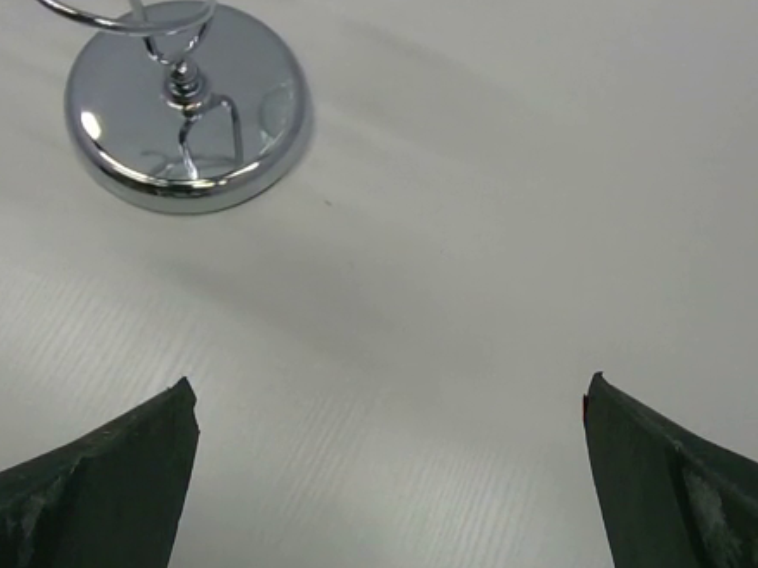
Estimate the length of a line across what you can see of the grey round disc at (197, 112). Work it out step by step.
Physical size ~ 14.2 cm
Endpoints: (75, 141), (307, 87)
Size in pixels = sqrt((307 - 75)**2 + (141 - 87)**2) = 238 px
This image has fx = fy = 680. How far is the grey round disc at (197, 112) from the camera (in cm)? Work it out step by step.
Depth = focal length * physical size / size in pixels = 680 * 14.2 / 238 = 40.6 cm
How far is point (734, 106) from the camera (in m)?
0.49
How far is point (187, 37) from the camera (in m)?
0.41
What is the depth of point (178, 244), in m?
0.40
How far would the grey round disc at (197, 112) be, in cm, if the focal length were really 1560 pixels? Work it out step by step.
Depth = focal length * physical size / size in pixels = 1560 * 14.2 / 238 = 93.1 cm
